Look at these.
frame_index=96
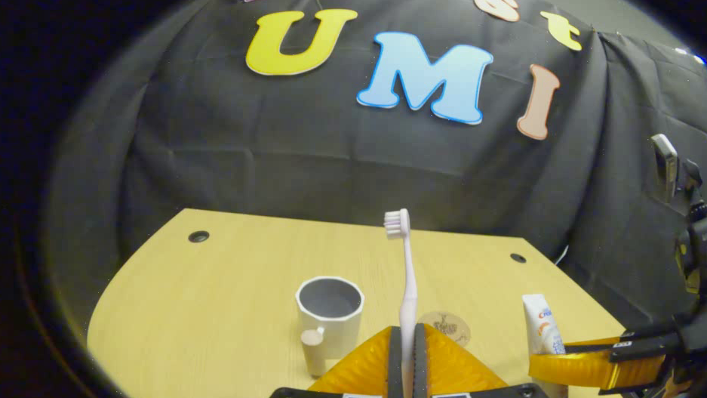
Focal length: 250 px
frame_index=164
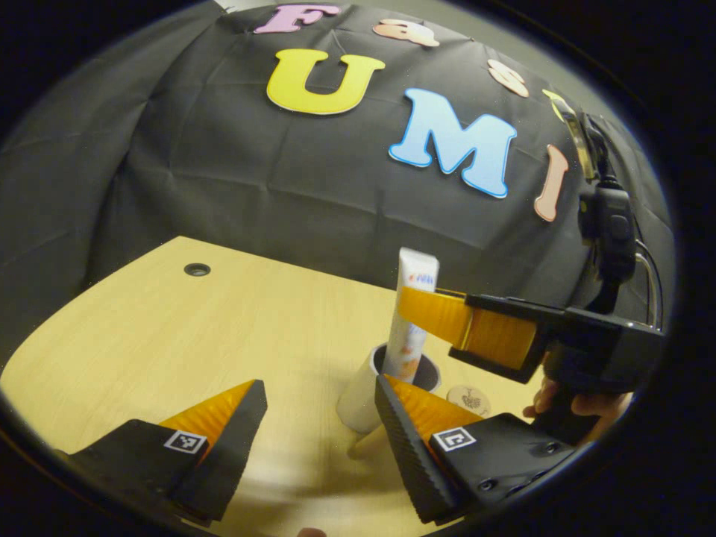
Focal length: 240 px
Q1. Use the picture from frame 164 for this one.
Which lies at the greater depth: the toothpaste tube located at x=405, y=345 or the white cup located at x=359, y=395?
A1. white cup

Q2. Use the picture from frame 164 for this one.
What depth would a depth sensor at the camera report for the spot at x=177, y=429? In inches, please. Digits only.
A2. 2.1

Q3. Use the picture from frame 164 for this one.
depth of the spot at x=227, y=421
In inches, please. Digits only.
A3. 3.0

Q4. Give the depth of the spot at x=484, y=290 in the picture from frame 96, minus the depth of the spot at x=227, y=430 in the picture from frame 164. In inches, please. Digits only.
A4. 16.1

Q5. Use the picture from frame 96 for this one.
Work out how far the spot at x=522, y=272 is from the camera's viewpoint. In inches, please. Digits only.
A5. 22.7

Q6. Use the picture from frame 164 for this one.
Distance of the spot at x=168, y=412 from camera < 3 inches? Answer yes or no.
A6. No.

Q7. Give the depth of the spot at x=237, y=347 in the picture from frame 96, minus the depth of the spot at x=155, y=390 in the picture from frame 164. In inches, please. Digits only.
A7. 4.3

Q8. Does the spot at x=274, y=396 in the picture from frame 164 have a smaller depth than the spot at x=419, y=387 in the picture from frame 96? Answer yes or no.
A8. No.

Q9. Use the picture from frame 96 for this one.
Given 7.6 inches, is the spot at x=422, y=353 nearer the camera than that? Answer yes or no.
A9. Yes.

